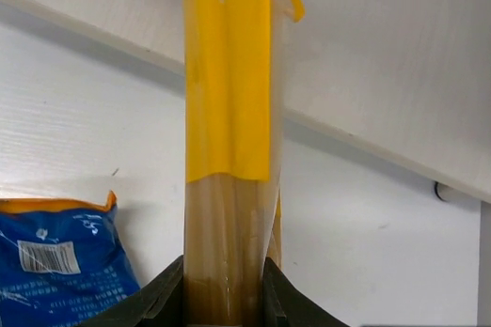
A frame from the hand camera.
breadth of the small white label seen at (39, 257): 0.018 metres
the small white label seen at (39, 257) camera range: 0.225 metres
